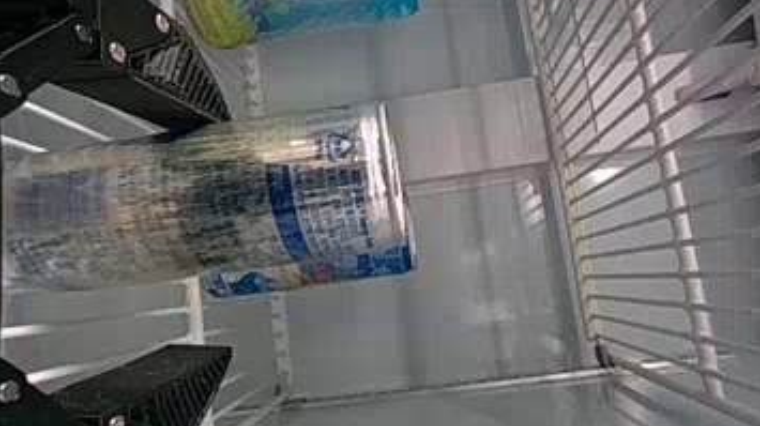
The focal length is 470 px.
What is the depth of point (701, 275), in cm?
23.0
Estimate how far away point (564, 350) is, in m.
0.424
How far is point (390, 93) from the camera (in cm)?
46.9
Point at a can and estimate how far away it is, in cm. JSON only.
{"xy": [268, 191], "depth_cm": 14.8}
